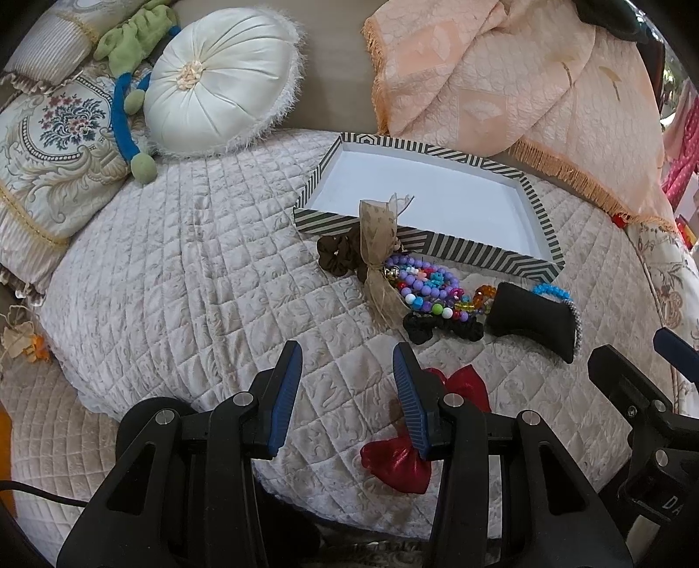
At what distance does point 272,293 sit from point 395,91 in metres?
0.430

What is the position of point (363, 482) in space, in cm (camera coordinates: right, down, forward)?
(1.3, 14.7, 16.4)

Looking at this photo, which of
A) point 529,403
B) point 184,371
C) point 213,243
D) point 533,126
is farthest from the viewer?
point 533,126

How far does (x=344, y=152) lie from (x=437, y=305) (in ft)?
1.088

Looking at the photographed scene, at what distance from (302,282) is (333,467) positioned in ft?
0.560

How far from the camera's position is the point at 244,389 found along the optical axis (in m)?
0.201

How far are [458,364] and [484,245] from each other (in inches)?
4.95

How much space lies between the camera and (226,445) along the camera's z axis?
5.7 cm

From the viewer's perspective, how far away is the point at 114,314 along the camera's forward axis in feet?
0.774

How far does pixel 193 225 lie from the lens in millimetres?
318

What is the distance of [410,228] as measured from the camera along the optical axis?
26.0 centimetres

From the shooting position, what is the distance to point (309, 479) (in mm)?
165

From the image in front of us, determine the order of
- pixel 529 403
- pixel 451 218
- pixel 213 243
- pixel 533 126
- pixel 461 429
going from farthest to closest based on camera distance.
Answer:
pixel 533 126 > pixel 451 218 > pixel 213 243 > pixel 529 403 > pixel 461 429

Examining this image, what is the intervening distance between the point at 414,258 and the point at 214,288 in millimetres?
215

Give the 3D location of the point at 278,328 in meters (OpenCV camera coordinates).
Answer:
(-0.060, 0.037, 0.231)

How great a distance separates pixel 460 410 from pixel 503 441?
0.018 meters

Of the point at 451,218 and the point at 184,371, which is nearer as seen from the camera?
the point at 184,371

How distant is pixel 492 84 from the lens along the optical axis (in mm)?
344

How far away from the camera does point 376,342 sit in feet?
0.737

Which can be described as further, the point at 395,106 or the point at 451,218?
the point at 395,106

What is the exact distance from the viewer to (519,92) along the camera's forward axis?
0.325 meters

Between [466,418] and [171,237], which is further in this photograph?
[171,237]

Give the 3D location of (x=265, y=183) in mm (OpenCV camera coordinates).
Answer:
(-122, -156, 377)
